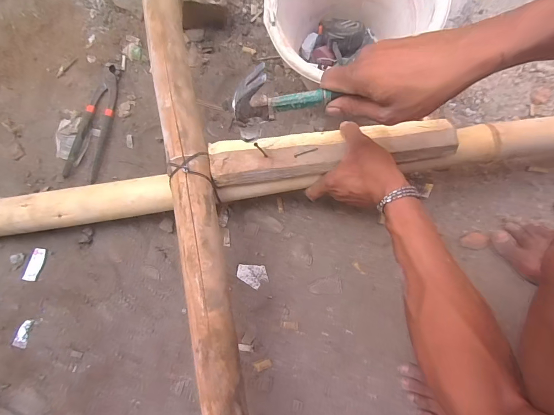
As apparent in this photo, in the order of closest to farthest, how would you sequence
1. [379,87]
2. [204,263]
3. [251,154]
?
1. [379,87]
2. [204,263]
3. [251,154]

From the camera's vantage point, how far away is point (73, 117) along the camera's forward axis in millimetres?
557

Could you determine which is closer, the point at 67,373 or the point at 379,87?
the point at 379,87

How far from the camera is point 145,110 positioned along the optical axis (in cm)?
57.6

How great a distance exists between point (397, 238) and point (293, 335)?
22.9 cm

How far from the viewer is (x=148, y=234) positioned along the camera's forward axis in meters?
0.518

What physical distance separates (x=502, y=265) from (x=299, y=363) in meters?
0.349

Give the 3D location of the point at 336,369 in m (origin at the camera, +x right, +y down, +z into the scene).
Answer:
(0.085, 0.238, 0.490)

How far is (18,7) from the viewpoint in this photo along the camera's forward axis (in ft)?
1.958

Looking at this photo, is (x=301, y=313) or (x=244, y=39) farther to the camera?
(x=244, y=39)

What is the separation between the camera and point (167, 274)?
1.658 ft

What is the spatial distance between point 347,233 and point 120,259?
1.196 ft

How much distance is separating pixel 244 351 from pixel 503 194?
1.628 feet

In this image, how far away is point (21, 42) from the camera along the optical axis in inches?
22.99

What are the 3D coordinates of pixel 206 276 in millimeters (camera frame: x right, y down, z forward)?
(-85, 83, 389)

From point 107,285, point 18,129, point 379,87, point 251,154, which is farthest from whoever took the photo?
point 18,129

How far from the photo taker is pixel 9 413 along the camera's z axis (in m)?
0.425

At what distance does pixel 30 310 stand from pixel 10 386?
0.331 ft

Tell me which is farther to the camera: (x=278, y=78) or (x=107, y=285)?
(x=278, y=78)

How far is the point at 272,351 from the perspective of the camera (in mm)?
490

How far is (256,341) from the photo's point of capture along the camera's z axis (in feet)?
1.618

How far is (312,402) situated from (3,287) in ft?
1.616

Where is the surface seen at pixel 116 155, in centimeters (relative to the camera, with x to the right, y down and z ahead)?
(-28.0, -9.1, 55.7)
